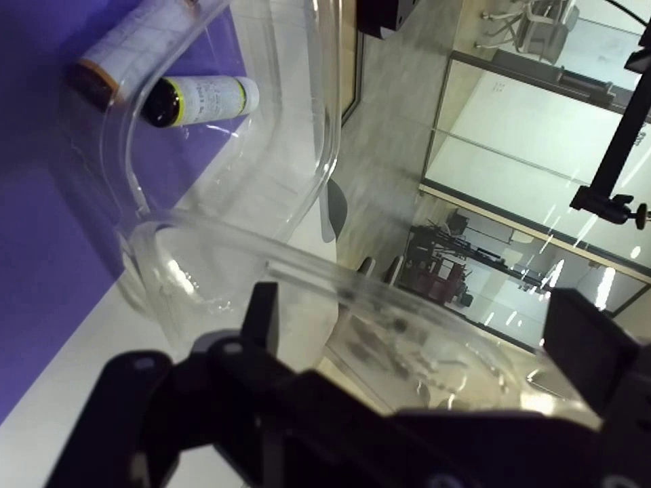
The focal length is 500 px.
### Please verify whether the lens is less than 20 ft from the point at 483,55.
Yes

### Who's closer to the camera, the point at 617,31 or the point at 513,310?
point at 617,31

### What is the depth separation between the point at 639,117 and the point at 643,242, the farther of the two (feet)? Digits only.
14.3

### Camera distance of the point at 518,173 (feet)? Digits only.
17.1

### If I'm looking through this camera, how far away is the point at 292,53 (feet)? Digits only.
1.2

